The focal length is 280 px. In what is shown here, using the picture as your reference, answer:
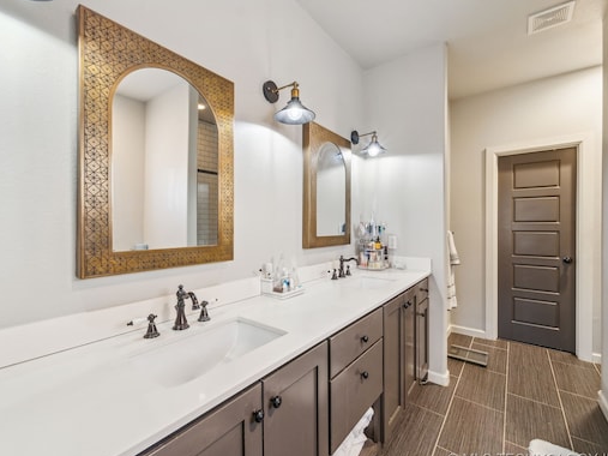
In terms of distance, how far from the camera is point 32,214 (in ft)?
2.56

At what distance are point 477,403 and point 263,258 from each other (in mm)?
1888

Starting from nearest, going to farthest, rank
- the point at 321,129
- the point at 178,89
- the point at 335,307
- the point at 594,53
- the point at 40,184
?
the point at 40,184
the point at 178,89
the point at 335,307
the point at 321,129
the point at 594,53

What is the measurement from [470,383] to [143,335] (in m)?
2.53

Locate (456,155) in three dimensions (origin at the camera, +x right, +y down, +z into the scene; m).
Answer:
(1.78, -0.87, 3.45)

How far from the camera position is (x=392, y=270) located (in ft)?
8.14

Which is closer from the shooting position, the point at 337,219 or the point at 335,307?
the point at 335,307

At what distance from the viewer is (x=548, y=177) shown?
3.08 metres

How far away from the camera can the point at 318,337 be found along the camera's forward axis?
3.42ft

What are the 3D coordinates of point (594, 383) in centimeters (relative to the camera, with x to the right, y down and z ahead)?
(230, 123, 249)

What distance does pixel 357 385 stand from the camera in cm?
136

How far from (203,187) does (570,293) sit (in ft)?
12.0

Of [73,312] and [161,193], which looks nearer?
[73,312]

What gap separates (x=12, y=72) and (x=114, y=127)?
0.93ft

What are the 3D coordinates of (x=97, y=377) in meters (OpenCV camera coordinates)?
(-0.57, 0.41, 0.74)

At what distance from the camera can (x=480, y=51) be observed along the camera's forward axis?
2524 mm

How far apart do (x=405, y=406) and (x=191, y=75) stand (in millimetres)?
2313

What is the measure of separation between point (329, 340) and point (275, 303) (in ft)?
1.35

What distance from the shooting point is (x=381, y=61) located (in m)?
2.64

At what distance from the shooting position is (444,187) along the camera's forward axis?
7.84 ft

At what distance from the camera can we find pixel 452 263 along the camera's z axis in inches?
112

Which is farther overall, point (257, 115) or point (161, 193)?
point (257, 115)

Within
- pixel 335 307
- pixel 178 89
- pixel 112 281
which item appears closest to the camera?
pixel 112 281
